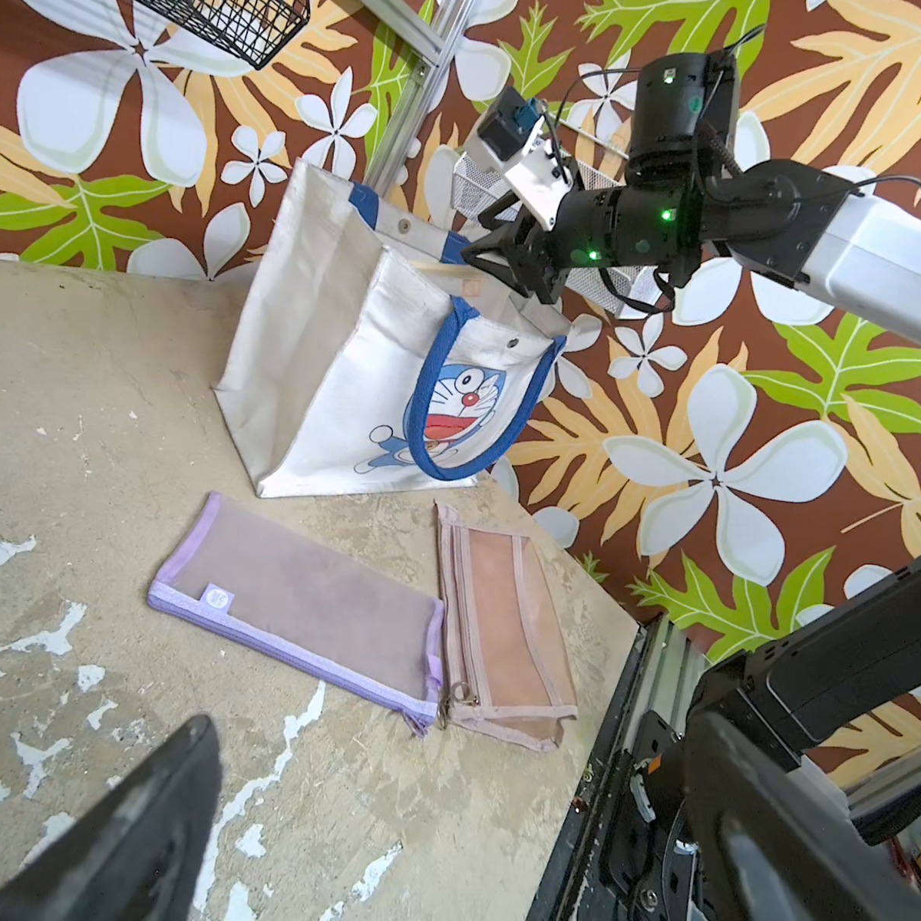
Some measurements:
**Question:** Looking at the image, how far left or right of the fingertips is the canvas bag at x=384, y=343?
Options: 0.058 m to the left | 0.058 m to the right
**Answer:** 0.058 m to the left

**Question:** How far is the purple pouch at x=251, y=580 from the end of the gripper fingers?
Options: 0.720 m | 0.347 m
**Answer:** 0.347 m

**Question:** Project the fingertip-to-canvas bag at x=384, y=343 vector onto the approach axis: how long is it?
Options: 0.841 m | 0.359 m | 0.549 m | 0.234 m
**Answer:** 0.359 m

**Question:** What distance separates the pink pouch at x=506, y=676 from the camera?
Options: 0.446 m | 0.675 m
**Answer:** 0.446 m

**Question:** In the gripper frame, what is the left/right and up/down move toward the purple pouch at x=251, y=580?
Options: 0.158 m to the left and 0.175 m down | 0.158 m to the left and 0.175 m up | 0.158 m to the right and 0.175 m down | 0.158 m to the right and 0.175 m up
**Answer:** 0.158 m to the left and 0.175 m down

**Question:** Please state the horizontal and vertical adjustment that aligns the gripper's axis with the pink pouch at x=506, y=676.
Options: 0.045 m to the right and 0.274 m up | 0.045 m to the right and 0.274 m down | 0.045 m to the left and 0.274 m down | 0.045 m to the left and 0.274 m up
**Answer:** 0.045 m to the right and 0.274 m down

